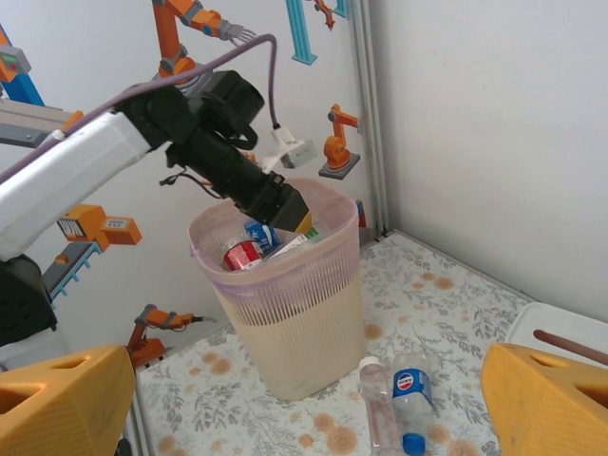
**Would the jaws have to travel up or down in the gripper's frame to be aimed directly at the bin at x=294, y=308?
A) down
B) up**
A)

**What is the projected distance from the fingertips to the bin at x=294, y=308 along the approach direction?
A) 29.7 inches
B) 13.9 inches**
B)

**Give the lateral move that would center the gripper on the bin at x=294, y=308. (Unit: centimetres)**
Left by 1.5 centimetres.

